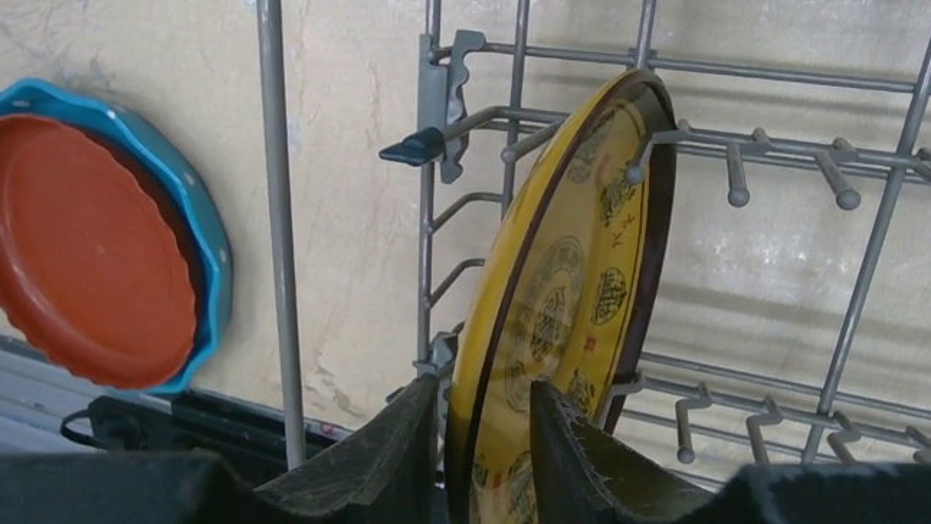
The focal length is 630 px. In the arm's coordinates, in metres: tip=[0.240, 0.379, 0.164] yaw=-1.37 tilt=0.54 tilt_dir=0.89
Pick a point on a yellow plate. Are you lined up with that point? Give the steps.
Yellow plate: pixel (557, 324)
Going straight down, the gripper lands at: (503, 359)
Gap right in the picture: about 0.005 m
Gap up in the picture: about -0.007 m (measured parallel to the ground, though from here the point appears above the landing spot)
Picture right, in the arm's axes = (cos(yaw), sin(yaw)) = (cos(-1.37), sin(-1.37)) = (0.199, -0.980)
Picture up, in the arm's axes = (-sin(yaw), cos(yaw)) = (0.980, 0.199)
Move = gap right * picture right + gap up * picture up = 0.005 * (0.199, -0.980) + (-0.007) * (0.980, 0.199) = (-0.006, -0.006) m
Target = tip + move = (0.240, 0.379) + (-0.006, -0.006) = (0.234, 0.373) m
Distance to move = sqrt((-0.006)^2 + (-0.006)^2) = 0.008 m
Lined up (within 0.02 m)? 0.008 < 0.02, so yes
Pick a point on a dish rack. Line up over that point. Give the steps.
Dish rack: pixel (430, 148)
Going straight down, the gripper lands at: (503, 359)
Gap right in the picture: about -0.027 m
Gap up in the picture: about 0.050 m
Picture right, in the arm's axes = (cos(yaw), sin(yaw)) = (cos(-1.37), sin(-1.37)) = (0.199, -0.980)
Picture up, in the arm's axes = (-sin(yaw), cos(yaw)) = (0.980, 0.199)
Move = gap right * picture right + gap up * picture up = -0.027 * (0.199, -0.980) + 0.050 * (0.980, 0.199) = (0.044, 0.036) m
Target = tip + move = (0.240, 0.379) + (0.044, 0.036) = (0.284, 0.415) m
Distance to move = sqrt(0.044^2 + 0.036^2) = 0.057 m
Already lined up (within 0.02 m)? 0.057 >= 0.02, so no
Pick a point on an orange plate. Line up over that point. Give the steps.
Orange plate: pixel (78, 238)
Going straight down, the gripper lands at: (503, 359)
Gap right in the picture: about -0.316 m
Gap up in the picture: about -0.040 m (measured parallel to the ground, though from here the point appears above the landing spot)
Picture right, in the arm's axes = (cos(yaw), sin(yaw)) = (cos(-1.37), sin(-1.37)) = (0.199, -0.980)
Picture up, in the arm's axes = (-sin(yaw), cos(yaw)) = (0.980, 0.199)
Move = gap right * picture right + gap up * picture up = -0.316 * (0.199, -0.980) + (-0.040) * (0.980, 0.199) = (-0.102, 0.302) m
Target = tip + move = (0.240, 0.379) + (-0.102, 0.302) = (0.138, 0.681) m
Distance to move = sqrt((-0.102)^2 + 0.302^2) = 0.319 m
Already lined up (within 0.02 m)? 0.319 >= 0.02, so no
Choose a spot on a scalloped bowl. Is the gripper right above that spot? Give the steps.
Scalloped bowl: pixel (32, 95)
Going straight down, the gripper lands at: (503, 359)
Gap right in the picture: about -0.303 m
Gap up in the picture: about 0.048 m
Picture right, in the arm's axes = (cos(yaw), sin(yaw)) = (cos(-1.37), sin(-1.37)) = (0.199, -0.980)
Picture up, in the arm's axes = (-sin(yaw), cos(yaw)) = (0.980, 0.199)
Move = gap right * picture right + gap up * picture up = -0.303 * (0.199, -0.980) + 0.048 * (0.980, 0.199) = (-0.013, 0.306) m
Target = tip + move = (0.240, 0.379) + (-0.013, 0.306) = (0.227, 0.685) m
Distance to move = sqrt((-0.013)^2 + 0.306^2) = 0.306 m
Lined up (within 0.02 m)? 0.306 >= 0.02, so no
